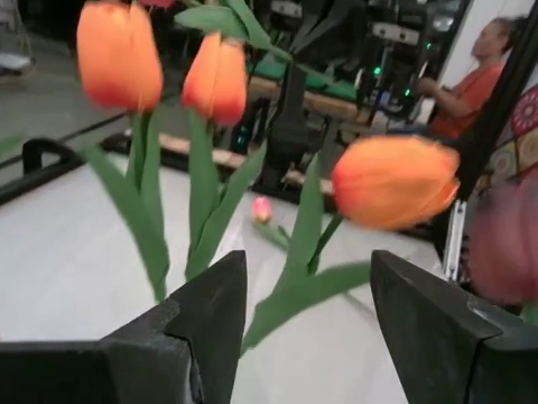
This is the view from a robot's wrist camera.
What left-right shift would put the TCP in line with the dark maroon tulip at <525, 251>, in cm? In the left-right direction, the dark maroon tulip at <525, 251> is displaced from the claw by 7.4 cm to the right.
